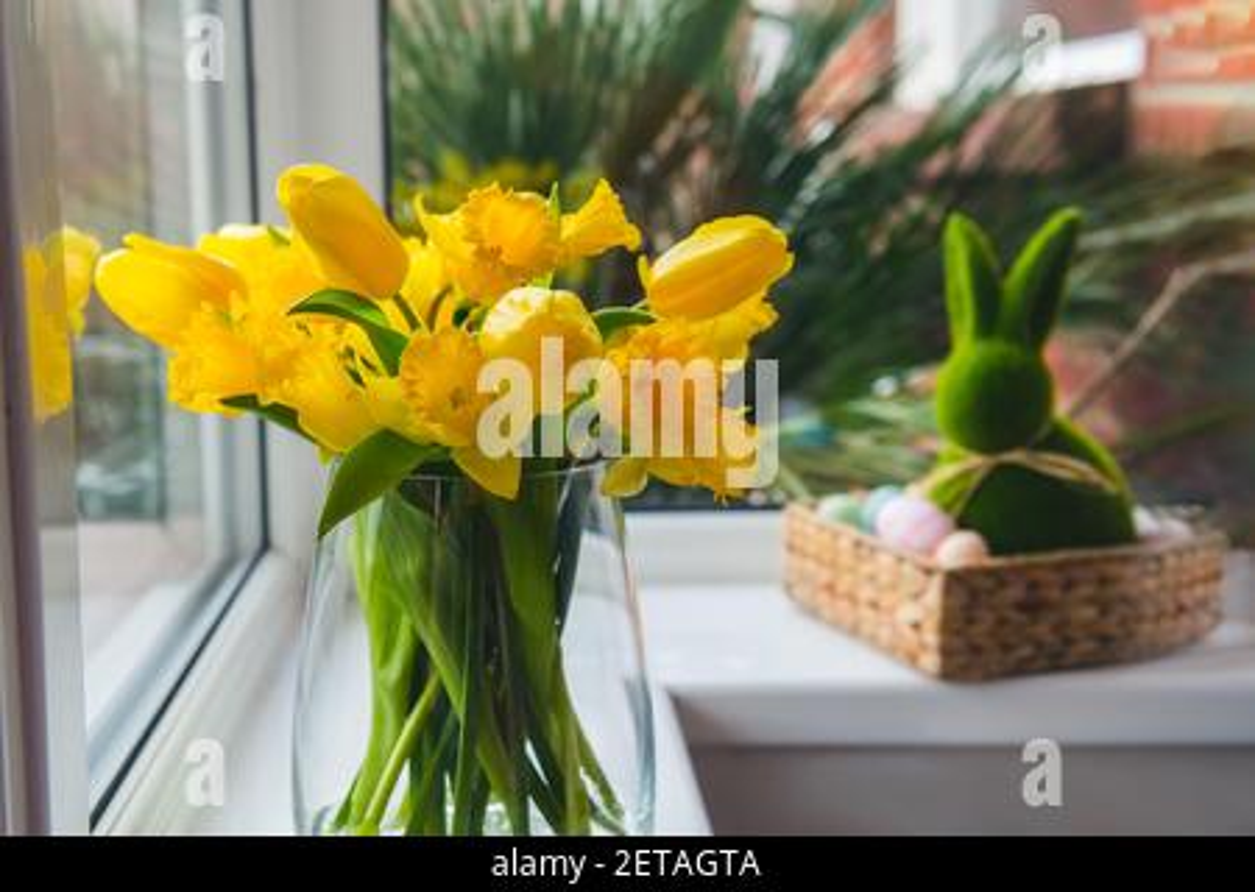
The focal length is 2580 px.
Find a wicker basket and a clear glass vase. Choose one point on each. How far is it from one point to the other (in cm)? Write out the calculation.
Wicker basket: pixel (1008, 600), depth: about 180.9 cm
Clear glass vase: pixel (475, 667), depth: about 138.3 cm
Offset in the image plane: about 34.9 cm
Depth offset = 180.9 - 138.3 = 42.6 cm
Straight-line distance = sqrt(offset in the image plane^2 + depth offset^2) = sqrt(34.9^2 + 42.6^2) = 55.1 cm
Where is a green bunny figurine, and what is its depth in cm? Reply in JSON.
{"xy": [1016, 405], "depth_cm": 184.2}
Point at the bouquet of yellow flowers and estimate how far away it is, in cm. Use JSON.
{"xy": [475, 427], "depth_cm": 132.9}
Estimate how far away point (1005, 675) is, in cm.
183.5
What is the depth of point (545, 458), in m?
1.392
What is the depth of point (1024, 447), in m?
1.860
